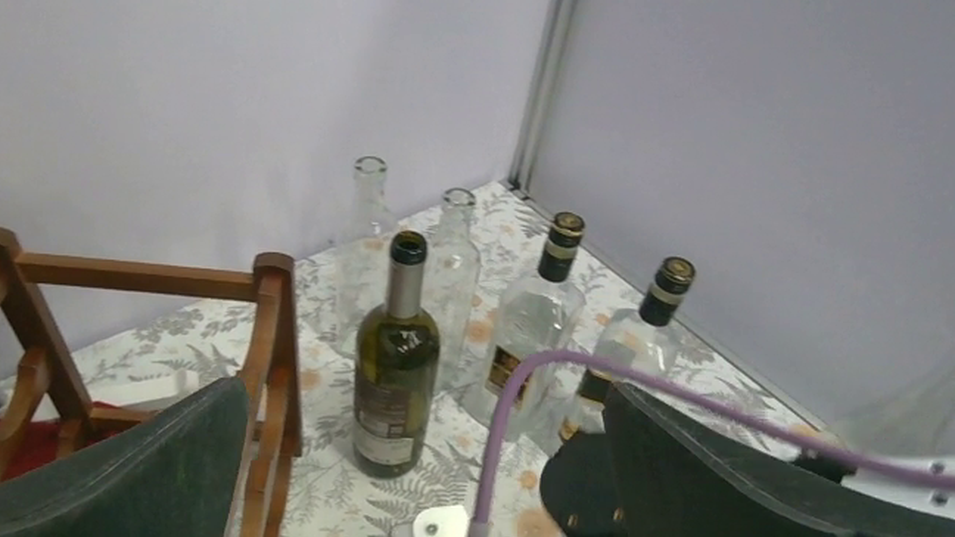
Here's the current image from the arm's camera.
**Question:** Suppose a toss meant for the wine bottle at pixel (541,303) hit the adjacent green bottle at pixel (397,335) instead. Did it go wide to the right or left of the target, as seen by the camera?
**Answer:** left

**Question:** Trimming the picture from its left side, which would disappear sooner: the adjacent green bottle at pixel (397,335) or the wine bottle at pixel (541,303)?
**Answer:** the adjacent green bottle

